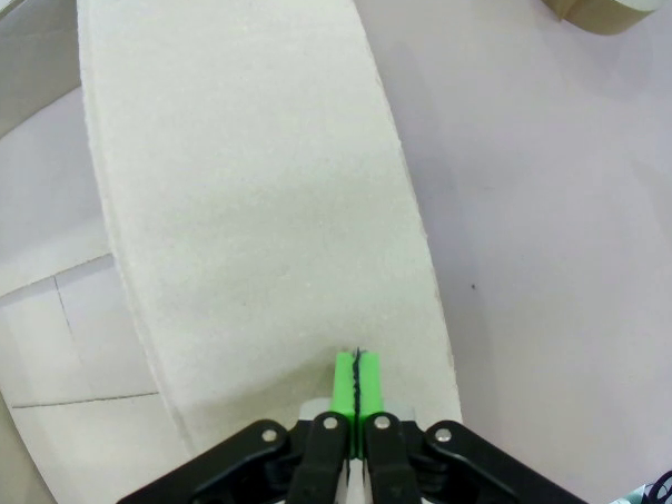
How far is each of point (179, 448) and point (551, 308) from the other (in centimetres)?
26.8

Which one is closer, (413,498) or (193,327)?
(413,498)

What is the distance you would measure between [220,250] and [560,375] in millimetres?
231

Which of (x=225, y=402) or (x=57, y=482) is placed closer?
(x=225, y=402)

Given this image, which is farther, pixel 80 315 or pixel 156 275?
pixel 80 315

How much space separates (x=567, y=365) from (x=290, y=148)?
228mm

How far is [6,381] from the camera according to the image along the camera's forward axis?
0.24 metres

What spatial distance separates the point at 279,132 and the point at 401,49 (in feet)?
0.44

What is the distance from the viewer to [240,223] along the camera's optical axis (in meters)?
0.13

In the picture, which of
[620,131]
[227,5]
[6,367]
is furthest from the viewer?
[6,367]

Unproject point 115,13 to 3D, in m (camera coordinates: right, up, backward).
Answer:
(-0.088, 0.096, -0.121)

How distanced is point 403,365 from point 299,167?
0.262ft

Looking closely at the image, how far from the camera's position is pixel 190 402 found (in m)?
0.13

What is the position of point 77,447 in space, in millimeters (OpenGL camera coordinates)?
(-209, -155, -242)

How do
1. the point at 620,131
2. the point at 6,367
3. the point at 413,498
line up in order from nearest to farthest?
the point at 413,498
the point at 620,131
the point at 6,367

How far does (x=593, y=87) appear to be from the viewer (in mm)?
214

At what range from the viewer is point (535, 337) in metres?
0.23

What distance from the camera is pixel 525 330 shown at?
9.01 inches

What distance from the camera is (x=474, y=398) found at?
233 mm

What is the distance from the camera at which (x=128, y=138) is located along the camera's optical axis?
4.96 inches

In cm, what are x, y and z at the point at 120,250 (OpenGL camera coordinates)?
(-7.7, 0.1, -12.8)

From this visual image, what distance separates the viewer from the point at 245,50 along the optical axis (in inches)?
4.95

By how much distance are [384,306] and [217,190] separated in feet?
0.23
